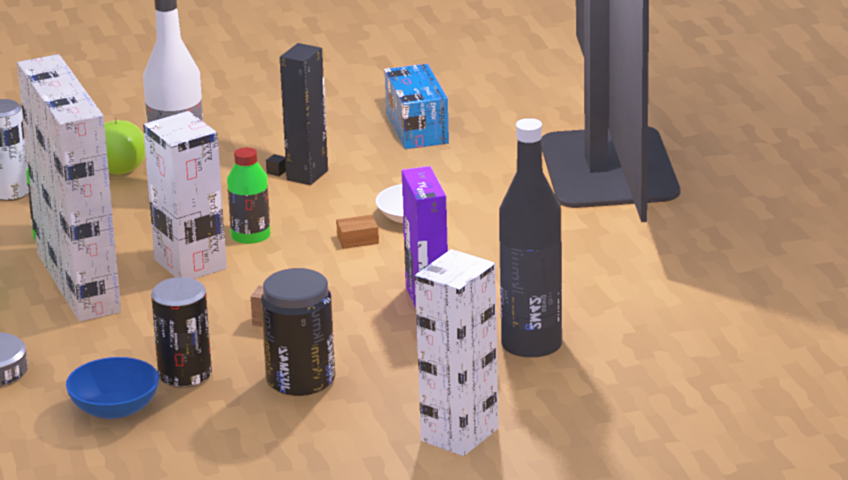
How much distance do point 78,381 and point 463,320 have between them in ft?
1.681

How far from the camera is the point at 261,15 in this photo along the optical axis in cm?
445.1

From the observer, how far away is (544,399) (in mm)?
3424

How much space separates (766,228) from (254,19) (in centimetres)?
102.2

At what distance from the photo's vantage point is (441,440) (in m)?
3.329

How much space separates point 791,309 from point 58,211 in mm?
933

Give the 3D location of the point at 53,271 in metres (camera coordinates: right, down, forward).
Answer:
(-0.481, 0.041, 3.708)

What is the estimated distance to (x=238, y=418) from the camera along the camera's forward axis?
11.176ft

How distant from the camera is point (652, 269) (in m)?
3.699

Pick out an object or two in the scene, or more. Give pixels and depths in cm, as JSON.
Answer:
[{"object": "box", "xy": [304, 113], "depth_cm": 388.4}]

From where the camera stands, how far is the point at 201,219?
3679 millimetres

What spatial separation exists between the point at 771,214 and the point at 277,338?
2.548 feet

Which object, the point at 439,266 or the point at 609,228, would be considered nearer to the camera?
the point at 439,266

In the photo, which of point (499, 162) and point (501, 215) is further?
point (499, 162)

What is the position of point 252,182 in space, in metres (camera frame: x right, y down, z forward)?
(-0.226, -0.076, 3.753)

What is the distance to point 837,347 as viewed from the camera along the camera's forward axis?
3.512m

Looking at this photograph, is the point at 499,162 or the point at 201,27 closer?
the point at 499,162

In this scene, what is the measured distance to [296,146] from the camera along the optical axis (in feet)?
12.847
